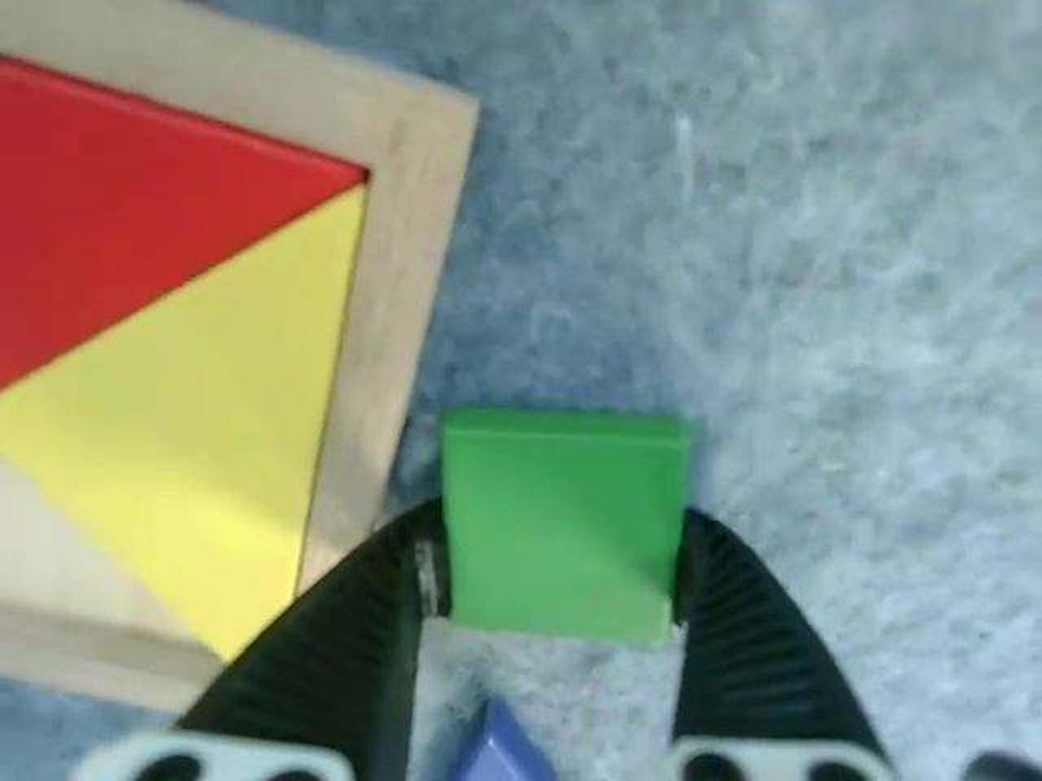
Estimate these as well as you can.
I'm about to grab the green square. How wide is it? In centimeters, please. -> 3.5
What is the Euclidean distance between the red triangle at (127, 194) and the green square at (562, 500)? In centimeters, please. -> 6.8
